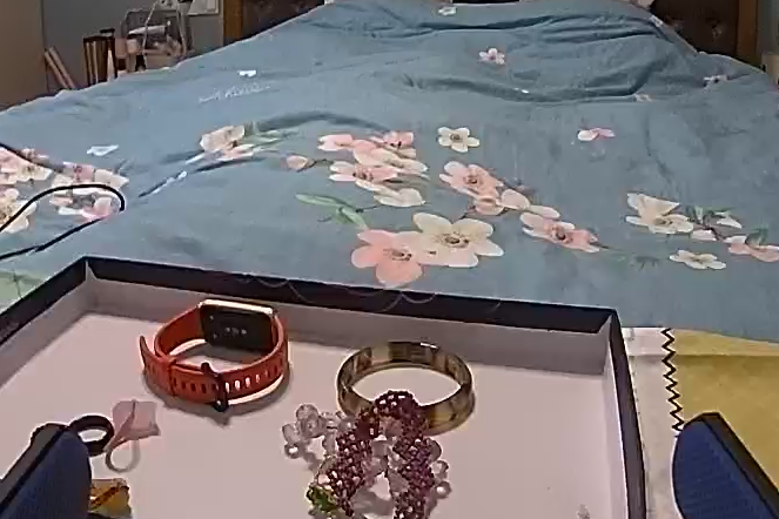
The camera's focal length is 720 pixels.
**How wide should I open the fingers to get around the orange watch at pixel column 220, row 325 (m)?**
Around 0.07 metres

